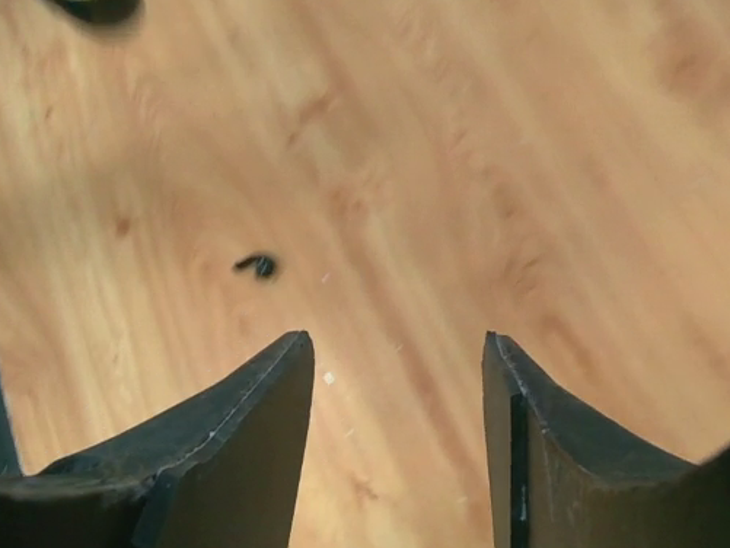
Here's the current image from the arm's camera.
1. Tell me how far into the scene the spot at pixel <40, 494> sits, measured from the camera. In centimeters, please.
Roughly 5.0cm.
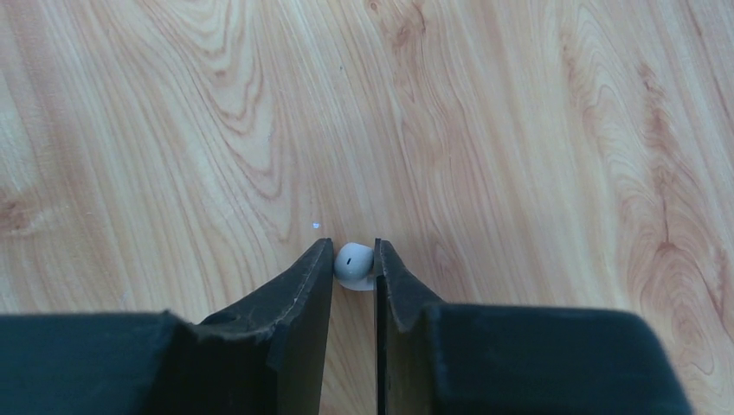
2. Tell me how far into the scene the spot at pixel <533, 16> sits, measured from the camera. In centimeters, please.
Roughly 17.7cm.
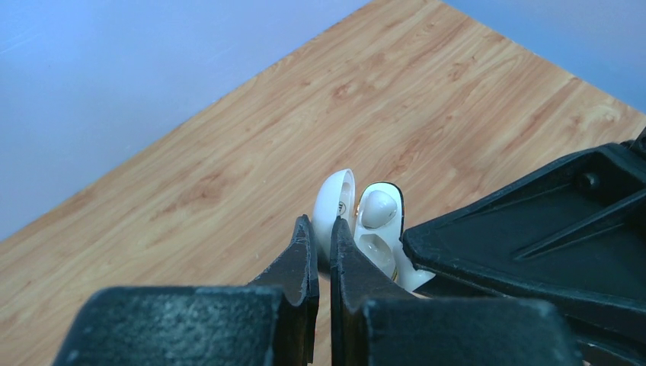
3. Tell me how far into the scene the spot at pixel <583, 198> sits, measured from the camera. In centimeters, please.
Roughly 12.5cm.
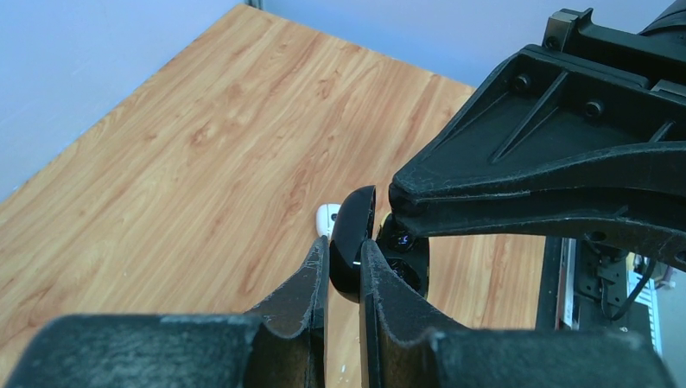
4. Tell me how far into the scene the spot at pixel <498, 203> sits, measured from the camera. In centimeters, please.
Roughly 14.4cm.
